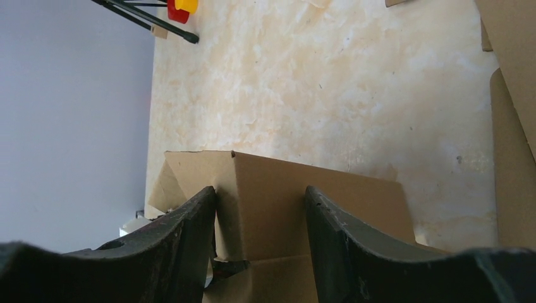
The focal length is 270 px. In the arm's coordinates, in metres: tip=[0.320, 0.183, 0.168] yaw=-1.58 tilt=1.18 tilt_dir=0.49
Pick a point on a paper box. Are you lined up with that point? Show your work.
Paper box: pixel (259, 183)
Where the gripper would land if lowered straight down: (260, 191)
Gap right in the image ≈ 0.011 m
Gap up in the image ≈ 0.005 m
Image right, in the arm's axes = (cos(yaw), sin(yaw)) = (cos(-1.58), sin(-1.58)) = (-0.009, -1.000)
Image up, in the arm's axes = (-sin(yaw), cos(yaw)) = (1.000, -0.009)
Move = gap right × image right + gap up × image up = 0.011 × (-0.009, -1.000) + 0.005 × (1.000, -0.009) = (0.005, -0.011) m
Goal = tip + move = (0.320, 0.183) + (0.005, -0.011) = (0.325, 0.172) m
Length of the move = √(0.005² + (-0.011)²) = 0.012 m
Lined up (within 0.02 m)? 0.012 < 0.02, so yes
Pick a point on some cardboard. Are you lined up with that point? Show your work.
Cardboard: pixel (514, 160)
Where the gripper would land if lowered straight down: (260, 191)
Gap right in the image ≈ 0.088 m
Gap up in the image ≈ 0.019 m
Image right, in the arm's axes = (cos(yaw), sin(yaw)) = (cos(-1.58), sin(-1.58)) = (-0.009, -1.000)
Image up, in the arm's axes = (-sin(yaw), cos(yaw)) = (1.000, -0.009)
Move = gap right × image right + gap up × image up = 0.088 × (-0.009, -1.000) + 0.019 × (1.000, -0.009) = (0.018, -0.088) m
Goal = tip + move = (0.320, 0.183) + (0.018, -0.088) = (0.338, 0.095) m
Length of the move = √(0.018² + (-0.088)²) = 0.090 m
Lined up (within 0.02 m)? 0.090 ≥ 0.02, so no
